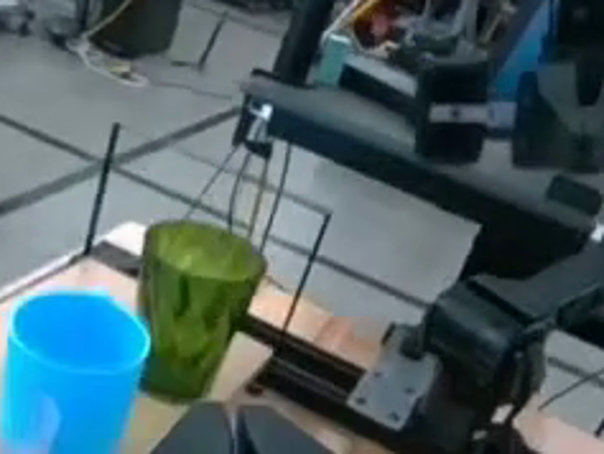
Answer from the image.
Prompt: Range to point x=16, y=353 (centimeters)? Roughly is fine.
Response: Roughly 50 cm

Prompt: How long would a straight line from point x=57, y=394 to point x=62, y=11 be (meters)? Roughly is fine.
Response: Roughly 4.76 m

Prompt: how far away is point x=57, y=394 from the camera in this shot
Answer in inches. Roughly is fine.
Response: Roughly 20 in

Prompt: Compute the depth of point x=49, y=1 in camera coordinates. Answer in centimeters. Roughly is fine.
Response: Roughly 487 cm

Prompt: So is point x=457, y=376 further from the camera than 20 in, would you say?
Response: Yes

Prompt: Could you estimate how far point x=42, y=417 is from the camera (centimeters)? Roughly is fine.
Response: Roughly 50 cm

